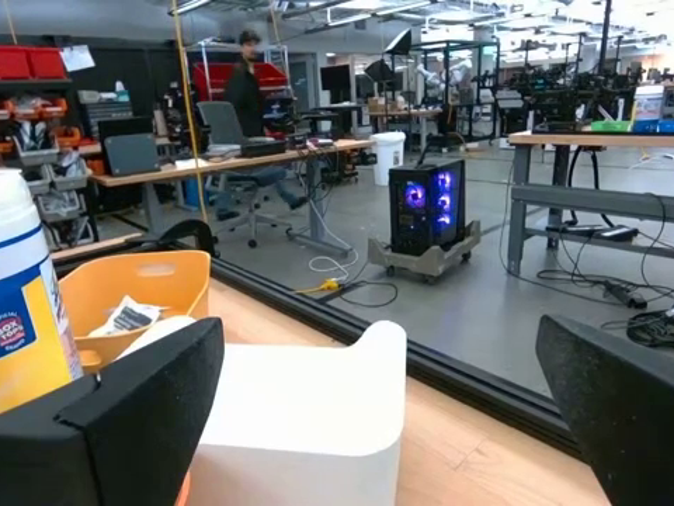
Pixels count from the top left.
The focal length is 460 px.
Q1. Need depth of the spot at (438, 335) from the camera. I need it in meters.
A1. Looks like 2.110 meters.

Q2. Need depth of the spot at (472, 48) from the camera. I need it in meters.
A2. Looks like 4.679 meters.

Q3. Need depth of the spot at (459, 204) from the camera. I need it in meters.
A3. Looks like 2.992 meters.

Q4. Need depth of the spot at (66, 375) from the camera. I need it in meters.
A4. Looks like 0.188 meters.

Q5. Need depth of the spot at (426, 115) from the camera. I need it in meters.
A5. Looks like 4.735 meters.

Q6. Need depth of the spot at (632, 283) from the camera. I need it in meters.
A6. Looks like 2.476 meters.

